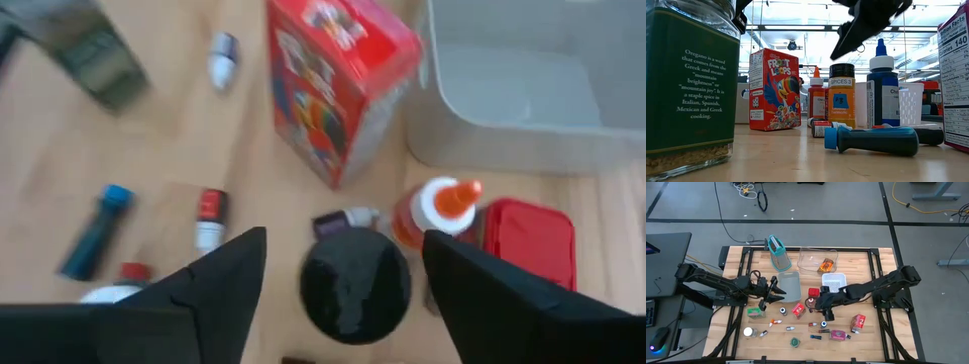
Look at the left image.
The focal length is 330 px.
Compute the distance along the gripper's forward axis from the finger tips to the red cereal box at (x=342, y=75). Give it in centimetres. Answer in a sentence. The approach depth from the fingertips to the red cereal box at (x=342, y=75) is about 5.8 centimeters.
Which direction, left or right, aligns the end effector with the orange-tipped bottle at (x=434, y=208)? Answer in a sentence. The lateral correction needed for the orange-tipped bottle at (x=434, y=208) is to the right.
how far forward along the gripper's axis is the orange-tipped bottle at (x=434, y=208) relative to the finger tips
Give it in centimetres. Answer in a sentence. Ignoring sideways offset, the orange-tipped bottle at (x=434, y=208) is ahead of the fingertips along the tool axis by 4.7 centimeters.
how to center the jaws on the red cereal box at (x=342, y=75)? left or right, up or down, how much
Give it in centimetres. Answer in a sentence. Before approaching the red cereal box at (x=342, y=75), the arm must first move 0.1 centimeters left and 5.0 centimeters up.
